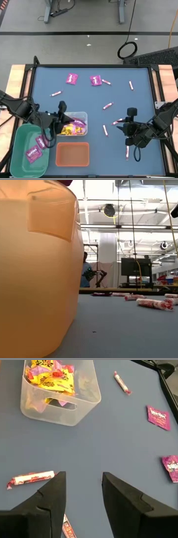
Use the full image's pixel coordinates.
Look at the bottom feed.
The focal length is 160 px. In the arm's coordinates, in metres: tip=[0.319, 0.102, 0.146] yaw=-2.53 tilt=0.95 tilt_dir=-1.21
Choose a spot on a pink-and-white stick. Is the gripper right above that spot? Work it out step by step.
Pink-and-white stick: at (32, 478)
Spot straight below the gripper: (42, 514)
Offset right in the picture ≈ -0.022 m
Offset up in the picture ≈ 0.049 m
Picture right, in the arm's axes = (cos(yaw), sin(yaw)) = (cos(-2.53), sin(-2.53)) = (-0.819, -0.574)
Picture up, in the arm's axes = (-sin(yaw), cos(yaw)) = (0.574, -0.819)
Move = offset right · picture right + offset up · picture up = -0.022 · (-0.819, -0.574) + 0.049 · (0.574, -0.819) = (0.046, -0.028) m
Target = tip + move = (0.319, 0.102) + (0.046, -0.028) = (0.365, 0.074) m
Distance to move = √(0.046² + (-0.028)²) = 0.054 m
Lined up (within 0.02 m)? 0.054 ≥ 0.02, so no
